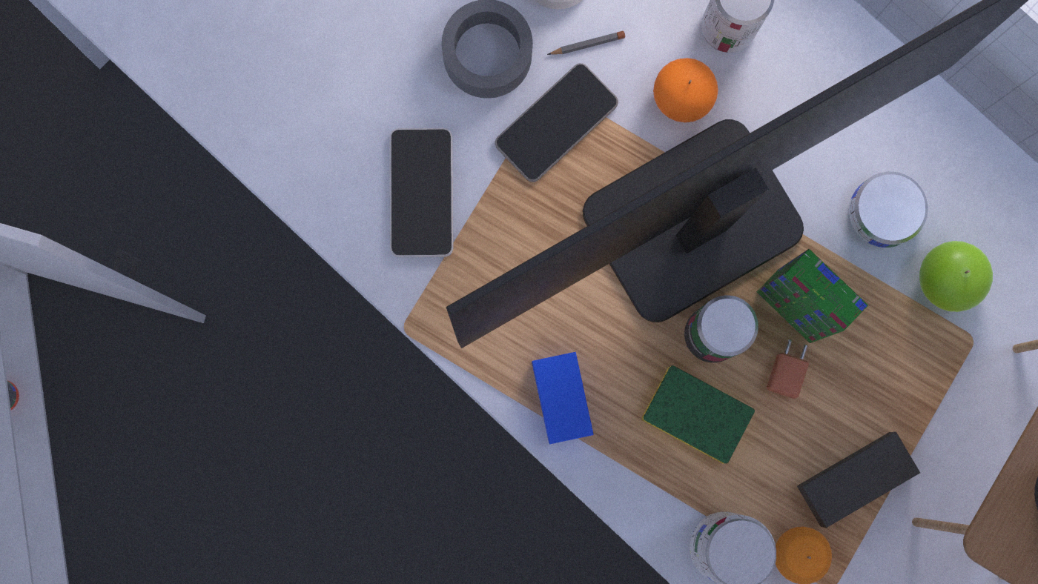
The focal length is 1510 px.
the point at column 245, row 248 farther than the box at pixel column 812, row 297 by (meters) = 1.07
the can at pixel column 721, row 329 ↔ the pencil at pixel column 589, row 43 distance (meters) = 0.39
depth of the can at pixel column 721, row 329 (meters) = 1.63
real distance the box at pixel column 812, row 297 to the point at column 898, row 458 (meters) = 0.25
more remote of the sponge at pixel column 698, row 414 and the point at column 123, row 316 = point at column 123, row 316
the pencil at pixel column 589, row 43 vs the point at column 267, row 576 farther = point at column 267, row 576
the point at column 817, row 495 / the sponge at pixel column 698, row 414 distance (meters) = 0.16
